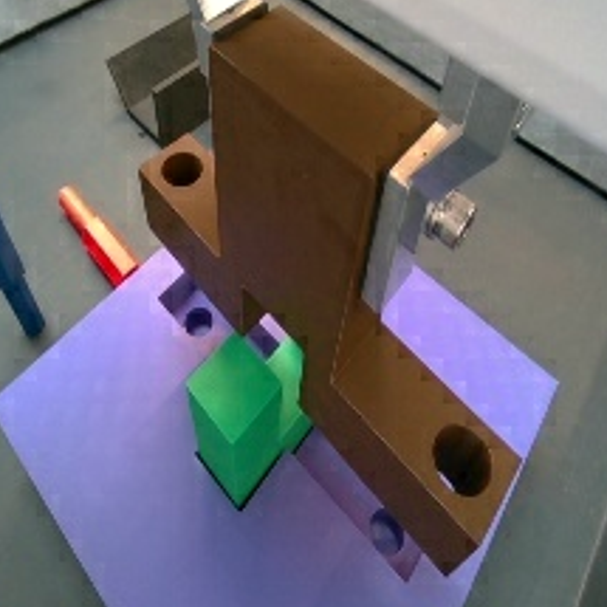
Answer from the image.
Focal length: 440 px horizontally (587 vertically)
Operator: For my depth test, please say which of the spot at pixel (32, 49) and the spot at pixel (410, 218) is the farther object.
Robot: spot at pixel (32, 49)
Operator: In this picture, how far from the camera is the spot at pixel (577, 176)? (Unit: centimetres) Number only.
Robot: 43.6
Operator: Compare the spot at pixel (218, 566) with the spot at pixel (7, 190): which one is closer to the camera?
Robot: spot at pixel (218, 566)
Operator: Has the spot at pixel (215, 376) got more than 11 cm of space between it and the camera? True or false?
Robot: True
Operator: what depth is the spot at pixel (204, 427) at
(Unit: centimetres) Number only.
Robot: 19.6
